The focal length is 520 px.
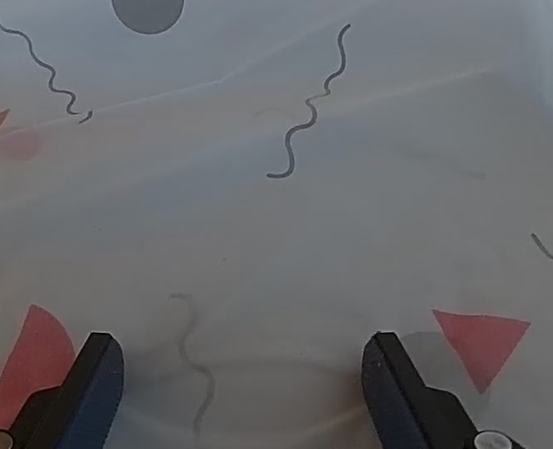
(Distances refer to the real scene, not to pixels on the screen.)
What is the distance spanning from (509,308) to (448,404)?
5.6 centimetres

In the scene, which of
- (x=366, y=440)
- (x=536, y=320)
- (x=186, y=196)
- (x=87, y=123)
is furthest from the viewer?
(x=87, y=123)

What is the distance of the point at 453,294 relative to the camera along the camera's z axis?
5.34 inches

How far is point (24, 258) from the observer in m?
0.14

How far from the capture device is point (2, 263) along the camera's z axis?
0.14 m

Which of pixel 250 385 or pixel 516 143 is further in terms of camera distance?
pixel 516 143

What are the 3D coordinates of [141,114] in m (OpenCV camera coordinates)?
(-0.050, -0.041, 0.183)

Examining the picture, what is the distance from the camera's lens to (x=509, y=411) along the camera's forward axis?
0.11 metres

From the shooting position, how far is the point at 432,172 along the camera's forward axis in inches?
6.59

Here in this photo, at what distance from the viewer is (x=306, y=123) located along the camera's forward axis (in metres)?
0.18

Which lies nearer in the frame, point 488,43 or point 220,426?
point 220,426

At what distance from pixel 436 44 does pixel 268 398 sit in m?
0.16

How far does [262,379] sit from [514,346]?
0.07 metres

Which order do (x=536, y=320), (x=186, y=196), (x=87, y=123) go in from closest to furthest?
(x=536, y=320) → (x=186, y=196) → (x=87, y=123)

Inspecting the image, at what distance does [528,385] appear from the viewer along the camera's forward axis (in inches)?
4.59

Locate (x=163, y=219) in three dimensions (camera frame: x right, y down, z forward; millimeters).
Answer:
(-33, -2, 150)

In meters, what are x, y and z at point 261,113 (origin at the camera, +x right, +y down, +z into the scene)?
(-0.005, -0.040, 0.183)

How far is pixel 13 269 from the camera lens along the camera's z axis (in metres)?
0.14

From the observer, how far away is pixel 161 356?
4.73 inches

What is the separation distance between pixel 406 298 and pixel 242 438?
0.187ft

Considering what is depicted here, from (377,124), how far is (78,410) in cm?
13.9

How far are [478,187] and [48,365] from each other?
0.465 ft
